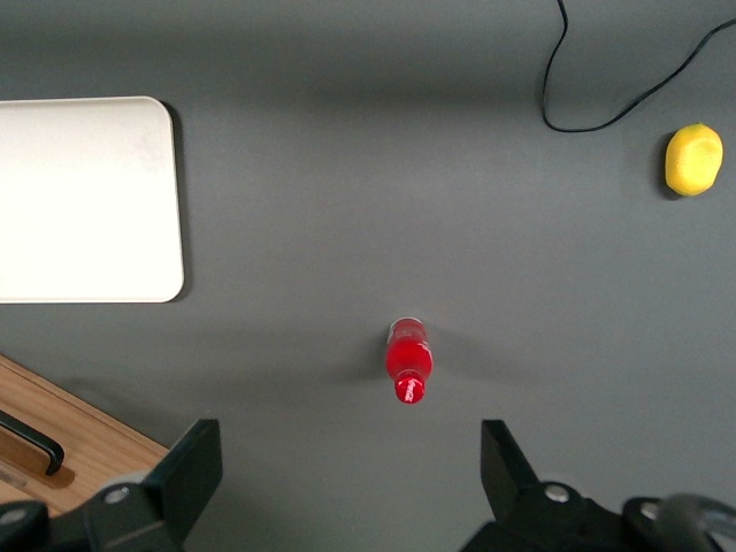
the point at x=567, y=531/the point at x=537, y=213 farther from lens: the point at x=537, y=213
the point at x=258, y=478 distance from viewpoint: 645 mm
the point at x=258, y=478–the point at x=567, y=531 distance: 647 mm
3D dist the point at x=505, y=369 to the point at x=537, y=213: 214 mm
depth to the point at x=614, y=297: 585 mm
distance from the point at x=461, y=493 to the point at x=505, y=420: 127 mm
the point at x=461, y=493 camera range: 633 mm
